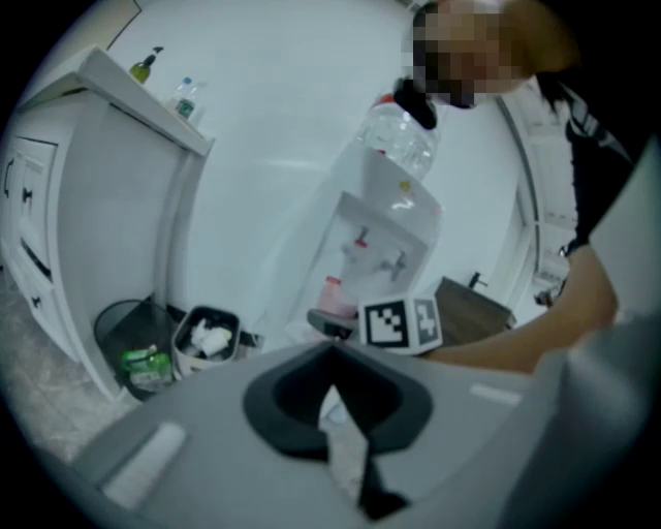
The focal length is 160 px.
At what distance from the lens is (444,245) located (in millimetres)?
847

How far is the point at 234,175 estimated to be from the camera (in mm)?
445

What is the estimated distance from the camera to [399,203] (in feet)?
0.915

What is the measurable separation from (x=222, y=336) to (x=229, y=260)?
0.888ft

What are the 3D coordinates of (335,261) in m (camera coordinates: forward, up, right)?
(0.318, 0.006, 0.006)

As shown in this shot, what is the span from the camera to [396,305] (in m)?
0.167

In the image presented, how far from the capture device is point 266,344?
30.3 cm

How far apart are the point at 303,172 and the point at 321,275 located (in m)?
0.416

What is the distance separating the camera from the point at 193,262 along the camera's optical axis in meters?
0.482

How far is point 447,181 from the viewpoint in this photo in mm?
723

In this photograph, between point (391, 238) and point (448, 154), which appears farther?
point (448, 154)

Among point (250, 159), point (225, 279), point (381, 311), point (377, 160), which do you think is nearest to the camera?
point (381, 311)

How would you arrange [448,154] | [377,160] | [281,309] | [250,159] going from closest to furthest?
[377,160]
[281,309]
[250,159]
[448,154]

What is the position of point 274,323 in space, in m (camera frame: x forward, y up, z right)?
(0.308, -0.126, -0.123)

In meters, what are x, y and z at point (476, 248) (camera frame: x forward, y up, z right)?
(0.999, 0.133, 1.178)

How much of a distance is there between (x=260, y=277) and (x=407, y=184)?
564 mm

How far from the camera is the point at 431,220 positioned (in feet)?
1.021

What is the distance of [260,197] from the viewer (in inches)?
19.54

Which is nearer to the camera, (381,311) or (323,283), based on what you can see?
(381,311)

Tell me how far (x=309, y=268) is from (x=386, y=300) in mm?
159

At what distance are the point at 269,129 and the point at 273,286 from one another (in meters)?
0.594

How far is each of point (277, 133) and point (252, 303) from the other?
2.159ft

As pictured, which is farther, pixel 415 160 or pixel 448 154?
pixel 448 154
